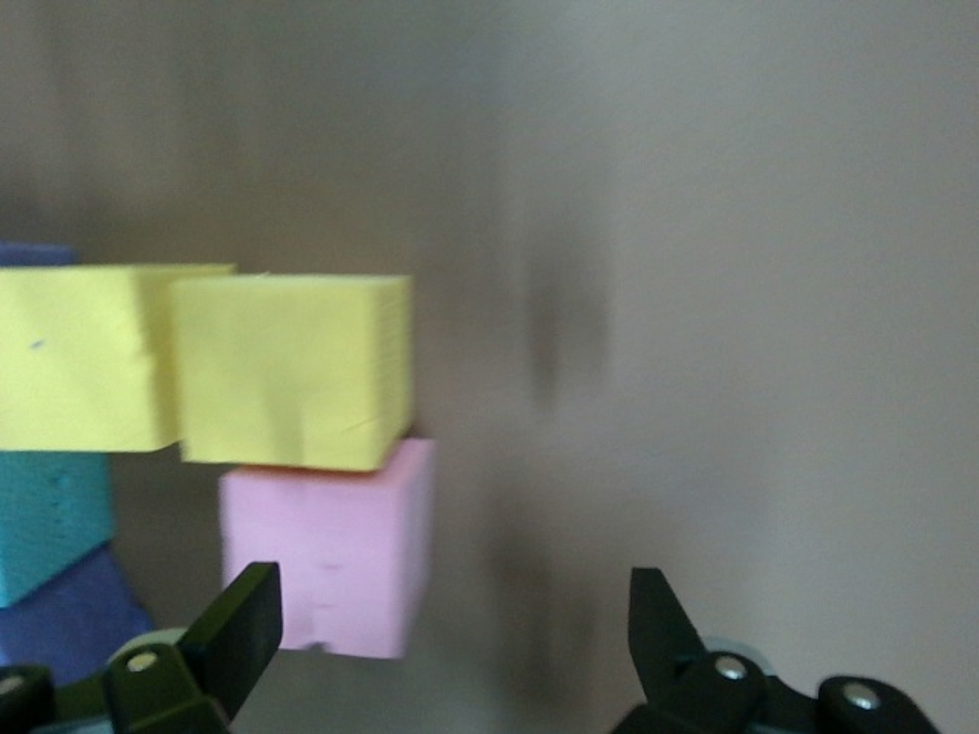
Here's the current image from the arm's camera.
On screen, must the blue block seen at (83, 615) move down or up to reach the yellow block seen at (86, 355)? up
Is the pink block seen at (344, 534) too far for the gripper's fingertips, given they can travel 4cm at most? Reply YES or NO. YES
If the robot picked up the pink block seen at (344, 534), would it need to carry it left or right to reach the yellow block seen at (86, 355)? left
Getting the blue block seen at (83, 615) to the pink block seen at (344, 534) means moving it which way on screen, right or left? right
